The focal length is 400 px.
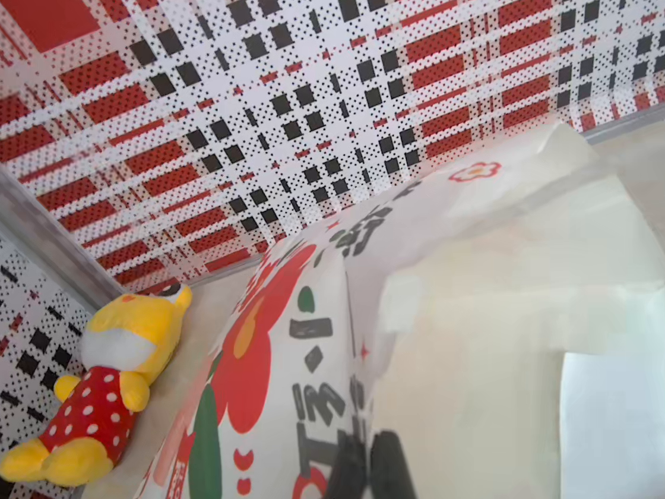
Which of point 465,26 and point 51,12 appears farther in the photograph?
point 465,26

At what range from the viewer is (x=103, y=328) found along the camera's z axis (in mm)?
449

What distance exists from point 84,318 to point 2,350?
11.9 cm

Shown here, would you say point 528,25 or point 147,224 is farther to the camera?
point 147,224

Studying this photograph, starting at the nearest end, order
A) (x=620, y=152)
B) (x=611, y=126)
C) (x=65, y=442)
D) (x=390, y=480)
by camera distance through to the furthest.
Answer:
(x=390, y=480) → (x=65, y=442) → (x=620, y=152) → (x=611, y=126)

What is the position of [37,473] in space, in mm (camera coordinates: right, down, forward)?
(-258, 184, 390)

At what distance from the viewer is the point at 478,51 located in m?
0.472

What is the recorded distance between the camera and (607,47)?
48.5 cm

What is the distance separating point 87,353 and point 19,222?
6.71 inches

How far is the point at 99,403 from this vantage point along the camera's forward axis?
0.411 metres

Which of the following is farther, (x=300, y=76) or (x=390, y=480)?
(x=300, y=76)

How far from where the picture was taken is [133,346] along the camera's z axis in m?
0.435

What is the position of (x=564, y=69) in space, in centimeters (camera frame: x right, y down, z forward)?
(31.2, -22.5, 49.8)

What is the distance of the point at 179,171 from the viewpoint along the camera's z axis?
0.522 metres

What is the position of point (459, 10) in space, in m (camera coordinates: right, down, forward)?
(0.149, -0.258, 0.439)

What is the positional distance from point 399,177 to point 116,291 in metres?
0.434

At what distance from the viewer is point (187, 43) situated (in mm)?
431

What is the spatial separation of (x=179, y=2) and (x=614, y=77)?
0.554 metres

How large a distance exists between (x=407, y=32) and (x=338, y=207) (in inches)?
9.43

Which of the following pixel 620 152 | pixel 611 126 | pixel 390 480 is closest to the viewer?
pixel 390 480

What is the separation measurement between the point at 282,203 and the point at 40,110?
283 millimetres

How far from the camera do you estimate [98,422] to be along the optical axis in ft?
1.308

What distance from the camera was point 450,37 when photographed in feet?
1.501
